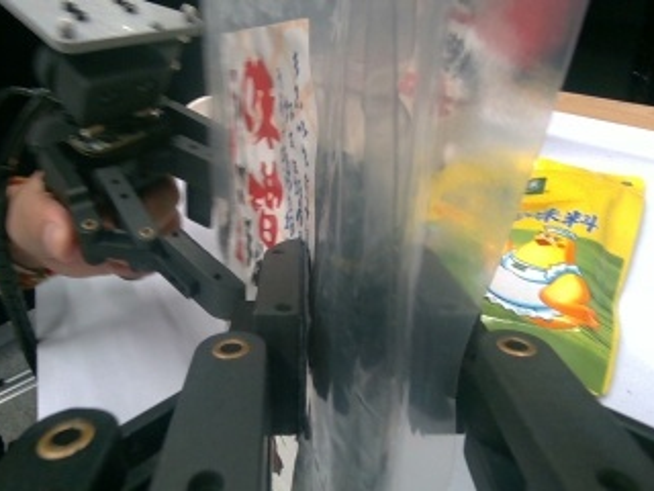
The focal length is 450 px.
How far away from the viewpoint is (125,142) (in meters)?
0.203

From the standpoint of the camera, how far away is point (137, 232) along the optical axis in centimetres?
17.5

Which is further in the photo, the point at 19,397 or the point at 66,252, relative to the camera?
the point at 19,397

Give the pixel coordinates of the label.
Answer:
(270, 154)

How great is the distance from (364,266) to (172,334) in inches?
9.41

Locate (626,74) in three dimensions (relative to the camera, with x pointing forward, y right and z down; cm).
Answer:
(141.1, 92.9, -53.1)

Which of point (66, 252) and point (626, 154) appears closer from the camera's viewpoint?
point (66, 252)

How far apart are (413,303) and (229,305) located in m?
0.111

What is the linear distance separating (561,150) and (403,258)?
1.234 ft

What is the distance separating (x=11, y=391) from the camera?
1.176 m

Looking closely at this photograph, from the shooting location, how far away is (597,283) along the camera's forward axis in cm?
23.8

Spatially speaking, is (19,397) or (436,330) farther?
(19,397)

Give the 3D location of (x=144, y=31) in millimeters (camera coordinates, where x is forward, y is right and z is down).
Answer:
(185, -78, -91)

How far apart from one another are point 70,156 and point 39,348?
166mm

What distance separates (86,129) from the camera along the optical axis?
0.200 metres

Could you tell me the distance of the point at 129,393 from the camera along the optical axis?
0.816 feet

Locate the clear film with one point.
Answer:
[387, 154]

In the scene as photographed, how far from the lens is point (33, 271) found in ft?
0.863

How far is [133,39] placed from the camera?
0.602 feet
